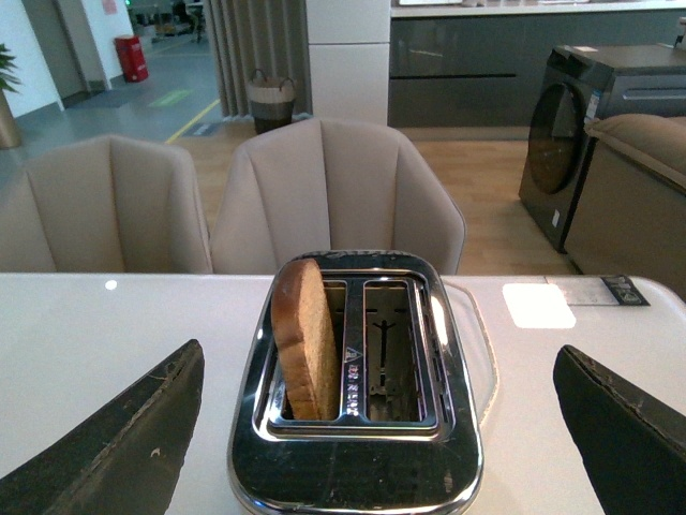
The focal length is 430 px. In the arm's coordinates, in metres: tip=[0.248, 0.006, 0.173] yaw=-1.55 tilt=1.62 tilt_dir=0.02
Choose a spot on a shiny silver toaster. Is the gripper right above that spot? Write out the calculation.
Shiny silver toaster: at (357, 428)
Spot straight below the gripper: below the image
Gap right in the image ≈ -0.004 m
Gap up in the image ≈ 0.099 m
Image right, in the arm's axes = (cos(yaw), sin(yaw)) = (cos(-1.55), sin(-1.55)) = (0.021, -1.000)
Image up, in the arm's axes = (-sin(yaw), cos(yaw)) = (1.000, 0.021)
Move = gap right × image right + gap up × image up = -0.004 × (0.021, -1.000) + 0.099 × (1.000, 0.021) = (0.099, 0.006) m
Target = tip + move = (0.248, 0.006) + (0.099, 0.006) = (0.347, 0.012) m
Distance to move = √(0.099² + 0.006²) = 0.099 m
Lined up (within 0.02 m)? 0.099 ≥ 0.02, so no
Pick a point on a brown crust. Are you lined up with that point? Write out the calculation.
Brown crust: at (300, 341)
Spot straight below the gripper: below the image
Gap right in the image ≈ -0.038 m
Gap up in the image ≈ 0.137 m
Image right, in the arm's axes = (cos(yaw), sin(yaw)) = (cos(-1.55), sin(-1.55)) = (0.021, -1.000)
Image up, in the arm's axes = (-sin(yaw), cos(yaw)) = (1.000, 0.021)
Move = gap right × image right + gap up × image up = -0.038 × (0.021, -1.000) + 0.137 × (1.000, 0.021) = (0.136, 0.041) m
Target = tip + move = (0.248, 0.006) + (0.136, 0.041) = (0.384, 0.047) m
Distance to move = √(0.136² + 0.041²) = 0.142 m
Lined up (within 0.02 m)? 0.142 ≥ 0.02, so no
